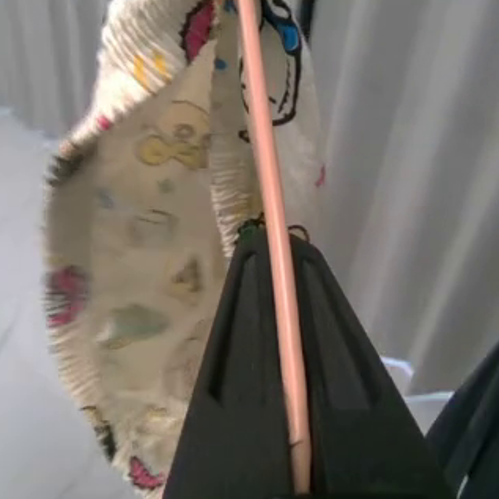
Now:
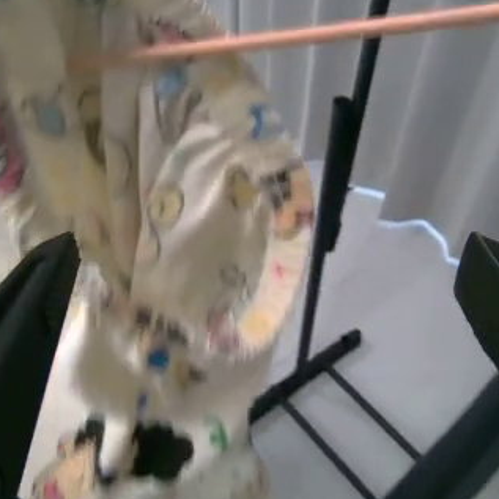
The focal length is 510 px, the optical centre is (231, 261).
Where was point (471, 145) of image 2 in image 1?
[371, 248]
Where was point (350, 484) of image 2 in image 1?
out of view
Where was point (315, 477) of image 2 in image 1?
out of view
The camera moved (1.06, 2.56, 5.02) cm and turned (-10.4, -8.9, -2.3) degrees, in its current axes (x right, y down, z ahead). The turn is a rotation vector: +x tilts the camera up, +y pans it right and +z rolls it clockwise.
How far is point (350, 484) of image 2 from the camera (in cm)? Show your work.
In image 1: out of view, so can't triangulate
Estimated depth: about 105.8 cm
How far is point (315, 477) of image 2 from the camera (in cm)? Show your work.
In image 1: out of view, so can't triangulate
Estimated depth: about 107.1 cm
